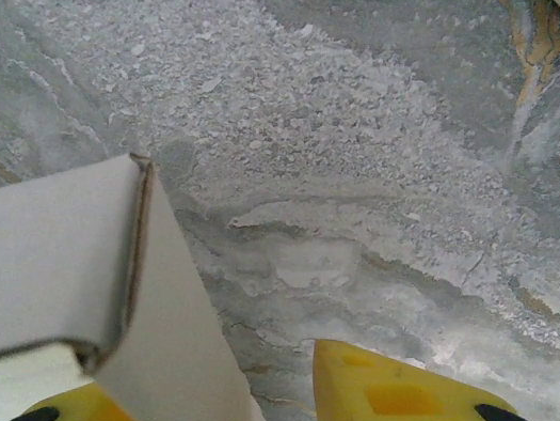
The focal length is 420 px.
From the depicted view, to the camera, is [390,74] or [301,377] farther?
[301,377]

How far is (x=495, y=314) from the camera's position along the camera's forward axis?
0.400 ft

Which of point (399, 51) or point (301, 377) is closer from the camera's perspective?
point (399, 51)

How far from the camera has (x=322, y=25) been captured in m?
0.11

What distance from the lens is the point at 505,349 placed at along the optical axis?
0.406 ft

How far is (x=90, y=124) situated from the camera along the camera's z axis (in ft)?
0.39

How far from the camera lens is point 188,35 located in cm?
11.2

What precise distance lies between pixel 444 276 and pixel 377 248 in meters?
0.02

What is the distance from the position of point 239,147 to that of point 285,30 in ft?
0.11

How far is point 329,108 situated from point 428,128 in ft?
0.09

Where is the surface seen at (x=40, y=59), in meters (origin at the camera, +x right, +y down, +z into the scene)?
(-0.070, -0.044, 0.117)

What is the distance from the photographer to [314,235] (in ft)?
0.40

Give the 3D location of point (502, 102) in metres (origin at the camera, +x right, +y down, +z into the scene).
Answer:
(0.058, -0.028, 0.109)

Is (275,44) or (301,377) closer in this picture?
(275,44)

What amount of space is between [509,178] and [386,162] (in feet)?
0.11

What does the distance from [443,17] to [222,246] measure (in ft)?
0.28

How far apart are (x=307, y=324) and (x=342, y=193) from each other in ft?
0.14

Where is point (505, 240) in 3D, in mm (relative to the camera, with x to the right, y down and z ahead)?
(62, 8, 117)

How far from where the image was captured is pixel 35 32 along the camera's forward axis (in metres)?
0.12

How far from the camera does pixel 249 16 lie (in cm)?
11.0

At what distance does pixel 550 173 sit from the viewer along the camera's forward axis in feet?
0.37
